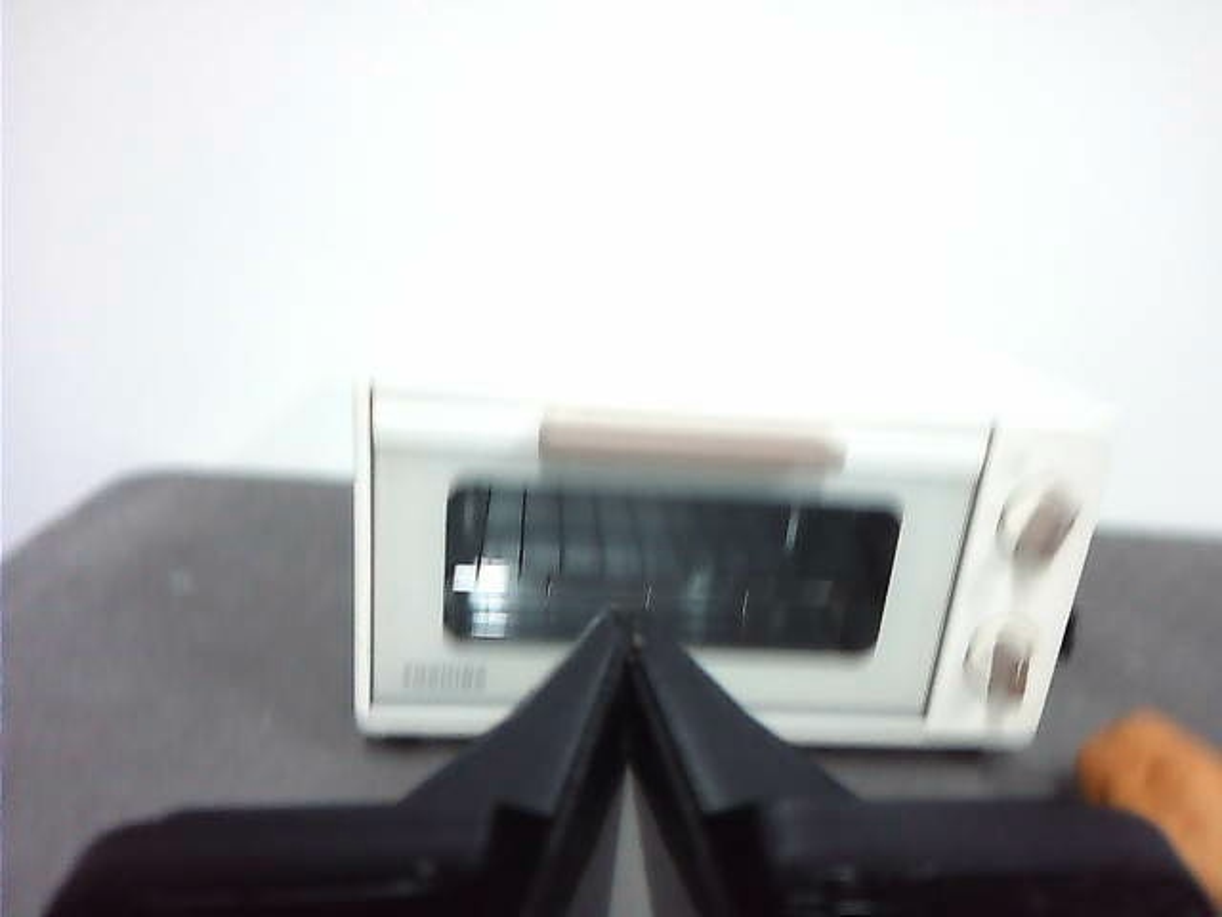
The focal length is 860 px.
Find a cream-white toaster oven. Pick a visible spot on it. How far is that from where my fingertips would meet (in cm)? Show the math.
Where the fingertips would meet: at (632, 668), depth ≈ 12.3 cm
Cream-white toaster oven: at (867, 568), depth ≈ 43.1 cm
Forward = object depth - fingertip depth = 43.1 - 12.3 = 30.8 cm
Right of the fingertips ≈ 11.9 cm
Down from the fingertips ≈ 2.4 cm
Distance = √(forward² + right² + down²) = √(30.8² + 11.9² + 2.4²) = 33.1 cm
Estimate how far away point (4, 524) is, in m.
0.778
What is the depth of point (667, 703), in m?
0.097
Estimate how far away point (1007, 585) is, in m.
0.435
